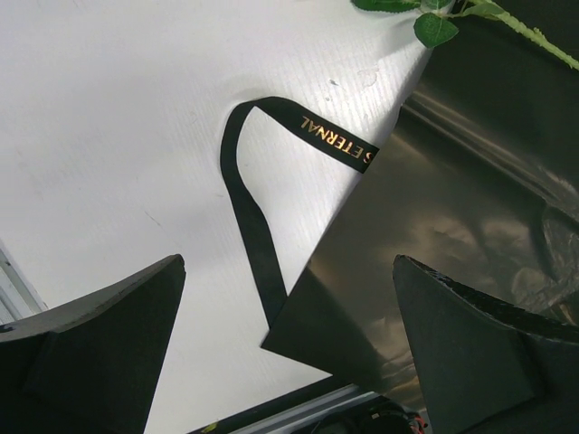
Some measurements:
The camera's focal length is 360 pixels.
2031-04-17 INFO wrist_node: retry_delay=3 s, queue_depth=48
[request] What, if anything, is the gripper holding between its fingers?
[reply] Nothing is being held.
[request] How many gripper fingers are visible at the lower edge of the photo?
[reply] Two gripper fingers are visible.
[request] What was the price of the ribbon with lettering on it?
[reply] The price of the ribbon cannot be determined from the photo.
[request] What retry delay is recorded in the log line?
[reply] The recorded retry delay is 3 s.
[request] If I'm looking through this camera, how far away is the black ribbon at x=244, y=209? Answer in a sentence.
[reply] I'd estimate 30.4 cm.
